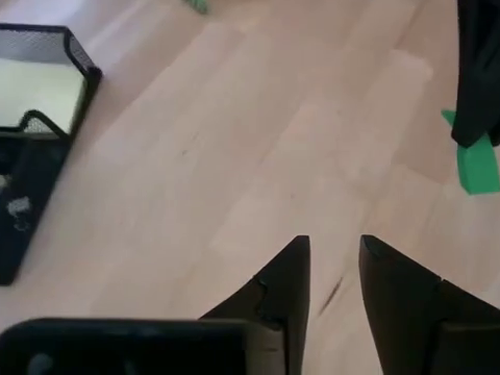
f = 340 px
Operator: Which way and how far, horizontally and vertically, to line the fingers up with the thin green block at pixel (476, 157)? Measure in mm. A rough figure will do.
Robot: 83 to the right; 13 up
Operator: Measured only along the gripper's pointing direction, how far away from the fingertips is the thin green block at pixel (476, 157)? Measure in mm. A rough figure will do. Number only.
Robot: 72
